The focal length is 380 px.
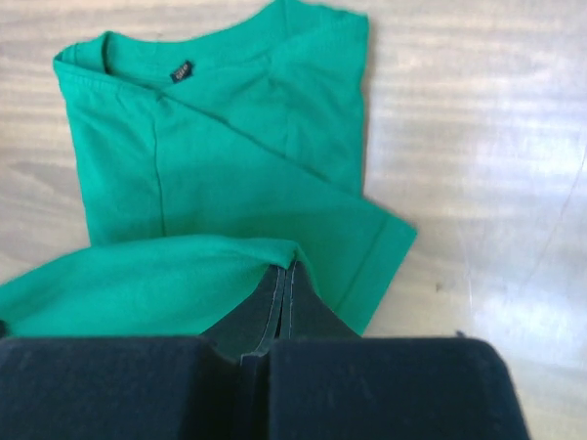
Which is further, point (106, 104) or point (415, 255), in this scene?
point (106, 104)

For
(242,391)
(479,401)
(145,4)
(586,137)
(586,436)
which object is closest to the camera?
(479,401)

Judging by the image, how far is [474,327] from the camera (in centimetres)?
22.0

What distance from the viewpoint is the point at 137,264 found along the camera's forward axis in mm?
232

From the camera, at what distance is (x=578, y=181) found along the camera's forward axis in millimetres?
188

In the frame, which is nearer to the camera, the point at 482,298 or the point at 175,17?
the point at 482,298

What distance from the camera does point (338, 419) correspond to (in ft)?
0.098

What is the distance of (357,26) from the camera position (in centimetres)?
20.6

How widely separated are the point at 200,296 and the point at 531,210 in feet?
0.620

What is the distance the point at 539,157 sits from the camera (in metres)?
0.192

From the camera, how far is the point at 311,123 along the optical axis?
0.227 metres

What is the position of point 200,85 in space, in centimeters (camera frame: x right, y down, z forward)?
(-5.9, -8.6, 24.5)

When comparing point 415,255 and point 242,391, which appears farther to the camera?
point 415,255

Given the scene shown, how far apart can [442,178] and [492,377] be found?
0.194 m

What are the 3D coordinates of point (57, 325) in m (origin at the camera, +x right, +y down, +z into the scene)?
(-0.142, 0.063, 0.232)

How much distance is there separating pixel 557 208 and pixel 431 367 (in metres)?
0.205

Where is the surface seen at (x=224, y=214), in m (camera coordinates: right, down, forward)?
(-0.046, -0.004, 0.259)

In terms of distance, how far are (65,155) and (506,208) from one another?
31.5 centimetres

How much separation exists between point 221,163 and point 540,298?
0.205m

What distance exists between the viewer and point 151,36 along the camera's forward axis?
10.14 inches

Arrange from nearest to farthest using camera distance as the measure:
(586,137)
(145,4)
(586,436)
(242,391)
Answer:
(242,391) < (586,137) < (586,436) < (145,4)

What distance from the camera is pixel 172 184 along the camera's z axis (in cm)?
26.7

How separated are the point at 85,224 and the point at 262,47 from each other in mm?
202
